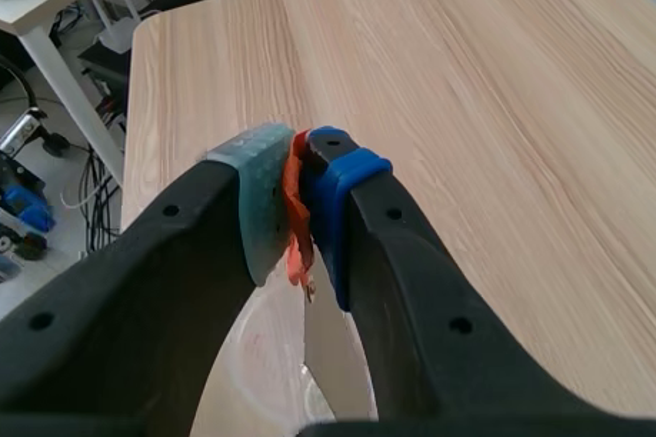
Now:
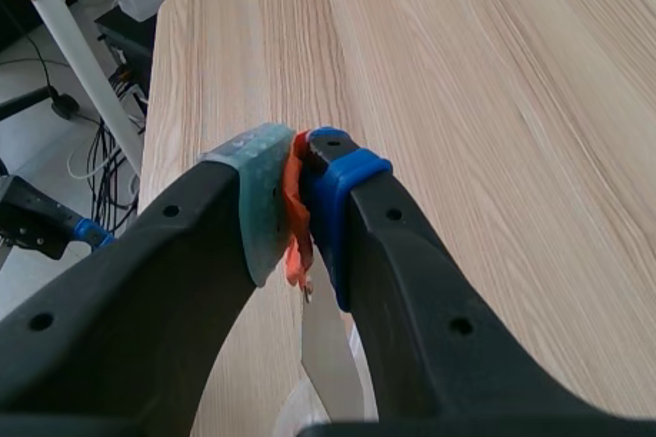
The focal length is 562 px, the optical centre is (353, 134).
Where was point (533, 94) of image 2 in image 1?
[464, 74]
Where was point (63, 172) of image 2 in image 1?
[58, 203]
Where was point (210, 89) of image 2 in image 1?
[182, 96]
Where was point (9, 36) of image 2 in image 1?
out of view
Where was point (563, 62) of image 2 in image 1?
[490, 45]
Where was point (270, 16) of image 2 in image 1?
[233, 30]
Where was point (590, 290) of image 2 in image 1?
[512, 227]
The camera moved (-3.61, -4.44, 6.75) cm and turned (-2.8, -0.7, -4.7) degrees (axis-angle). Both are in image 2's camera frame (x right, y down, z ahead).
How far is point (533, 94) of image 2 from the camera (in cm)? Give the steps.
Same point in image 1: (464, 74)
Lens distortion: small
Without the rotation = (464, 74) rotated by (2.8, 0.7, 4.7) degrees = (478, 56)
Parallax in x = 478 - 533 = -55 px
Pixels from centre = 478 - 353 = 125 px
Depth = (focal length * move right - pixels from centre * move ahead) / parallax = (562 * (-3.61) - 125 * 6.75) / (-55) = (-2028.82 - 843.75) / (-55) = -2872.57 / (-55) = 52.2 cm
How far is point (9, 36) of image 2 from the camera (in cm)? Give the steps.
Same point in image 1: out of view, so can't triangulate
Depth ~ 191.9 cm
